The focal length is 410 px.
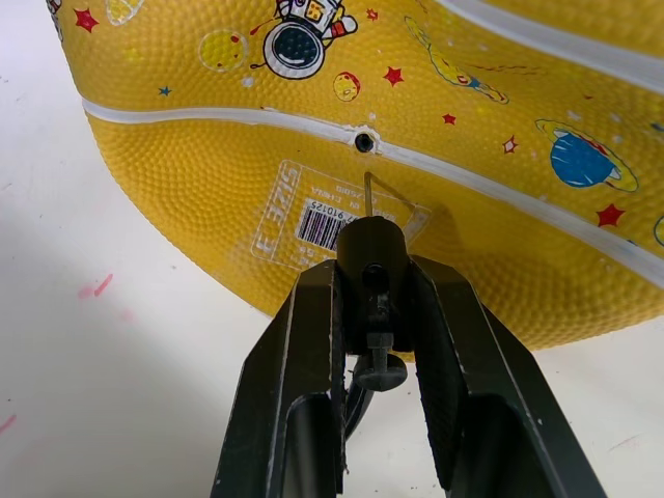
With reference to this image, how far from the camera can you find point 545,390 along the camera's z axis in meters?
0.061

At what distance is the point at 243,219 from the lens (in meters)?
0.127

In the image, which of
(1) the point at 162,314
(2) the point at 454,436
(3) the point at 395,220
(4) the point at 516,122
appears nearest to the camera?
(2) the point at 454,436

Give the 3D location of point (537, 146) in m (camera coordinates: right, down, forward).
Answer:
(0.046, -0.022, 0.091)

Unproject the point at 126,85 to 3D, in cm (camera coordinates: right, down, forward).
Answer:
(-5.5, -4.2, 10.7)

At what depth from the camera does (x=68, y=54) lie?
10.4 cm

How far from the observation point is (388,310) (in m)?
0.089

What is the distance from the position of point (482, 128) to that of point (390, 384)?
0.064 metres

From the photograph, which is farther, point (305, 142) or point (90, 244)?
point (90, 244)

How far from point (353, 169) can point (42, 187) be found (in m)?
0.199

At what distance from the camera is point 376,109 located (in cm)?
11.0

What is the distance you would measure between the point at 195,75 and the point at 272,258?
0.184ft

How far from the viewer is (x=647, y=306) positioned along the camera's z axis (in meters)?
0.086

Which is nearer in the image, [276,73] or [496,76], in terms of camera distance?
[496,76]

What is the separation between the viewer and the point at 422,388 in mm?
82

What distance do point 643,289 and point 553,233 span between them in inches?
0.84

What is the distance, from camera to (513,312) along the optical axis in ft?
0.328
